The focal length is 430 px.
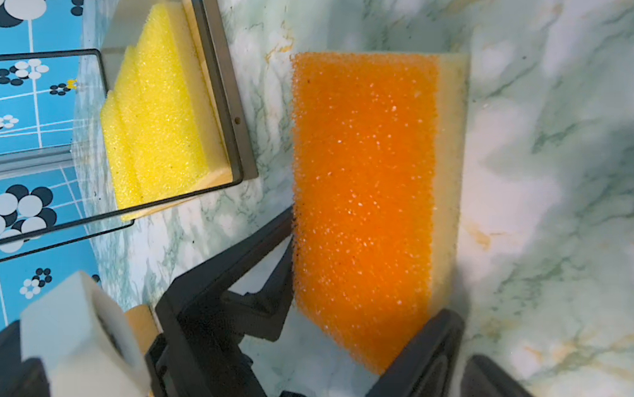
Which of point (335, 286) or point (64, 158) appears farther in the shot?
point (64, 158)

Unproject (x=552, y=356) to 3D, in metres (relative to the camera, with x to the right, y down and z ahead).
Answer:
(0.068, 0.043, 0.146)

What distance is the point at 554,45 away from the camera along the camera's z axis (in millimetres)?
122

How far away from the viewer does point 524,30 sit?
0.13 metres

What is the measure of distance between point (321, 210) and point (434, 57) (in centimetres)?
6.9

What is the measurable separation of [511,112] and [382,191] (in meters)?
0.04

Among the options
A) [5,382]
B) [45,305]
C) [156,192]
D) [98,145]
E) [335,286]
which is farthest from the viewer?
[98,145]

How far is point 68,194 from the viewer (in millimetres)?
900

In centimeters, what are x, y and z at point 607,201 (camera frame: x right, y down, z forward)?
(7.4, -0.1, 12.4)

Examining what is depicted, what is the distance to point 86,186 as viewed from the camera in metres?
0.76

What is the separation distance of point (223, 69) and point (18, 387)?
0.20 m

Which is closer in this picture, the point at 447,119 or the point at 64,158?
the point at 447,119

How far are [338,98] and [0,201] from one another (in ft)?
3.16

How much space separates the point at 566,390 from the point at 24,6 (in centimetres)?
72.3

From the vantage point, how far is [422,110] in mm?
135

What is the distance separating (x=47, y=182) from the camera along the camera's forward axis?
88.6 centimetres

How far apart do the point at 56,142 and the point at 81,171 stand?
0.578ft

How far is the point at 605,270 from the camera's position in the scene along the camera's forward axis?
0.13 meters

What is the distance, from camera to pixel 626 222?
12.2 cm

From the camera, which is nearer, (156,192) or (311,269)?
(311,269)

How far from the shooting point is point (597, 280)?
0.13 metres

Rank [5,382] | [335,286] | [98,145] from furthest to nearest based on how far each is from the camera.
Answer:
[98,145], [335,286], [5,382]

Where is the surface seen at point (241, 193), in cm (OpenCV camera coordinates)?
(-5.0, -0.4, 27.7)
